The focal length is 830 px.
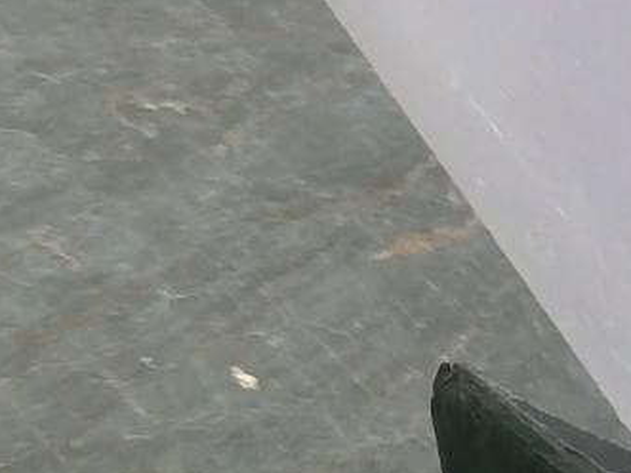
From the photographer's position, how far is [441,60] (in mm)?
464

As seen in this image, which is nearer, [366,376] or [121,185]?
[366,376]

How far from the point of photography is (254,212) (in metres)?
0.347

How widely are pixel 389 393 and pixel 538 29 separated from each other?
7.90 inches

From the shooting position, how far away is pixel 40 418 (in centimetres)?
24.6

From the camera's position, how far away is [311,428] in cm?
28.1

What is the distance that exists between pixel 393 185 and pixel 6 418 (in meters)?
0.215

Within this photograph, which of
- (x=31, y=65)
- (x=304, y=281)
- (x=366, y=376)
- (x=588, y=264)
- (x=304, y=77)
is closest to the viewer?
(x=366, y=376)

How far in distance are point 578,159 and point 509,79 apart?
57mm

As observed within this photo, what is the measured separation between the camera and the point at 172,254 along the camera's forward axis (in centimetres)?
31.4

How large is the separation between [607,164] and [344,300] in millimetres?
139

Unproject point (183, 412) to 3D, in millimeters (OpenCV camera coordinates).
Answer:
(-44, 58, 266)

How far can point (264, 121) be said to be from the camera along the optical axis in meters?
0.395

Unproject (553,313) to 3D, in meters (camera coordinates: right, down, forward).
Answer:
(0.109, 0.036, 0.399)

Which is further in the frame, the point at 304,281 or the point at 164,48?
the point at 164,48

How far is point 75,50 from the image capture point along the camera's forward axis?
384mm

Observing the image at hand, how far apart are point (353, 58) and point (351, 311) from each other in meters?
0.185

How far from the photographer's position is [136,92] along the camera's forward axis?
1.236 feet

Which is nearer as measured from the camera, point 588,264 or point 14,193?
point 14,193

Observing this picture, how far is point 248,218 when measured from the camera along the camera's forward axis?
1.127 feet

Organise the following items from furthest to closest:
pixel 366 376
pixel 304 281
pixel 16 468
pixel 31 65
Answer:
1. pixel 31 65
2. pixel 304 281
3. pixel 366 376
4. pixel 16 468

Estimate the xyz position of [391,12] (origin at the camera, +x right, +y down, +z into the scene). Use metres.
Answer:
(0.042, -0.129, 0.494)

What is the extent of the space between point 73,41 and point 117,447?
218 mm
